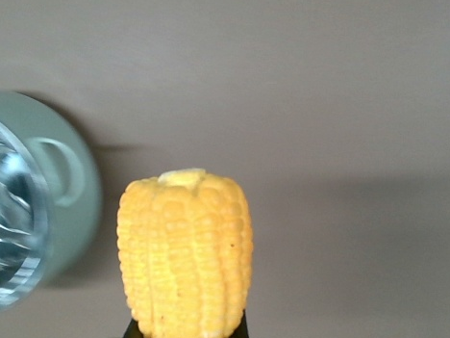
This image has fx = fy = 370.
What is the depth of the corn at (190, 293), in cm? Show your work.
True span ~ 4.2 cm
Edges: (127, 298), (247, 290)
Span in the image = sqrt((247 - 127)**2 + (298 - 290)**2) = 120 px
Distance from the camera = focal length * true span / span in the image = 370 * 4.2 / 120 = 12.9 cm
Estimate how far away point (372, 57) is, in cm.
42.3
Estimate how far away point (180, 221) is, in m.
0.119
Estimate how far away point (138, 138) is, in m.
0.479
